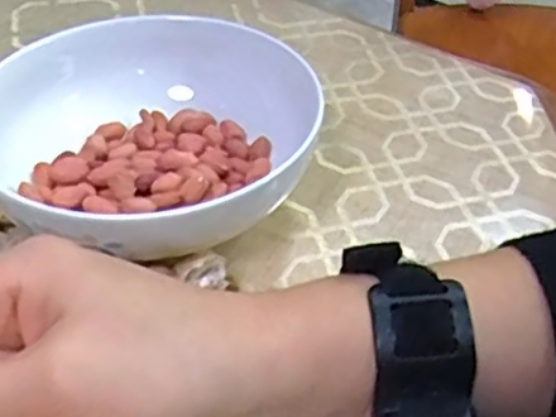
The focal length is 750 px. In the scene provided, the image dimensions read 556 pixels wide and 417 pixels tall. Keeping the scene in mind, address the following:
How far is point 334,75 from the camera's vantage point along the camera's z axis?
49.3 cm

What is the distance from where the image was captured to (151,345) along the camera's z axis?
239mm

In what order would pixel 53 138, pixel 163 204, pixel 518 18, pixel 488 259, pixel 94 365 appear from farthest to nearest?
pixel 518 18 > pixel 53 138 > pixel 163 204 > pixel 488 259 > pixel 94 365

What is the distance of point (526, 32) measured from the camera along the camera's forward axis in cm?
111.7

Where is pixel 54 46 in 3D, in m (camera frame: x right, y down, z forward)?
(-0.112, -0.084, 0.402)

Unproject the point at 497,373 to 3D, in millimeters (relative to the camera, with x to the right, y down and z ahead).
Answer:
(78, 59, 268)

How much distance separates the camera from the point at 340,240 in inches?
15.24

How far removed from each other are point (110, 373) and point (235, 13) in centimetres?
37.2

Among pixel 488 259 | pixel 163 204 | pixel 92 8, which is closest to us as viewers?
pixel 488 259

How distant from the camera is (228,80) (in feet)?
1.378

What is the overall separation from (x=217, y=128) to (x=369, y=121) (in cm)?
9.7

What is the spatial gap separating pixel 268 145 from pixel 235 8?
0.193m

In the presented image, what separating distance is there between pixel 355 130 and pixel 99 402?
0.848 ft

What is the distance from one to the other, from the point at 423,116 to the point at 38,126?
218mm

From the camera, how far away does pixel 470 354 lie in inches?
10.36

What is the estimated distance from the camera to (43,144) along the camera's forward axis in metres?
0.399

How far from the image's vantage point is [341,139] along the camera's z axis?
0.445 meters

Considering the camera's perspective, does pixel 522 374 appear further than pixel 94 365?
Yes

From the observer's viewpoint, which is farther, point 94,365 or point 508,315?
point 508,315

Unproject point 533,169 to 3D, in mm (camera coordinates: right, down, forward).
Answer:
(148, -21, 422)

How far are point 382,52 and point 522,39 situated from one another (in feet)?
2.213

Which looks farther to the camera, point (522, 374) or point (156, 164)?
point (156, 164)

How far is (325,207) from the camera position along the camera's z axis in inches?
15.90
